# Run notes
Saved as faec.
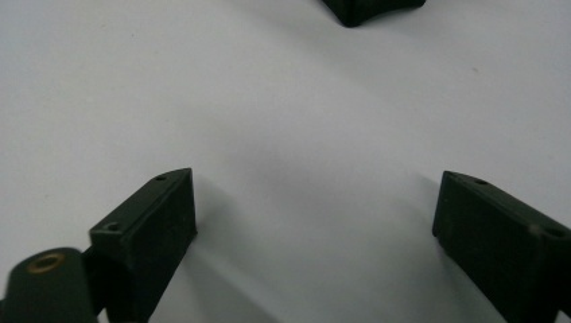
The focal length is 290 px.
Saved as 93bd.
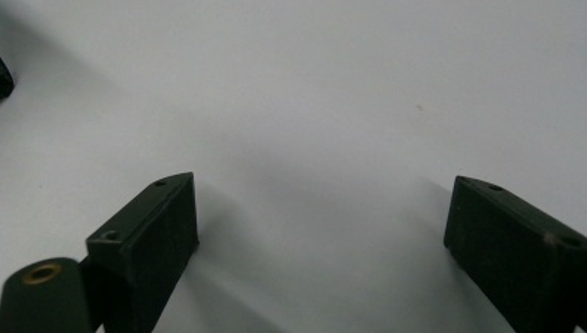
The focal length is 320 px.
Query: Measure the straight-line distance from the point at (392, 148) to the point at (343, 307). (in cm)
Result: About 5 cm apart.
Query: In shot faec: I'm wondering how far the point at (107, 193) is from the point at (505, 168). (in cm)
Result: approx 15 cm
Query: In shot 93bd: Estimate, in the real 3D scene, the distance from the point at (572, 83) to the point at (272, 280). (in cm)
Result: Roughly 14 cm.
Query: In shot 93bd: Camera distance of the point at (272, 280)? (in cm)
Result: Maybe 9 cm.
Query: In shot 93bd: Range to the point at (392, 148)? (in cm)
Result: Maybe 11 cm.
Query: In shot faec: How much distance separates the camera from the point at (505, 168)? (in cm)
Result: I'd say 11 cm.
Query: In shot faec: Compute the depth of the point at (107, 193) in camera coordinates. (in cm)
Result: Around 11 cm.
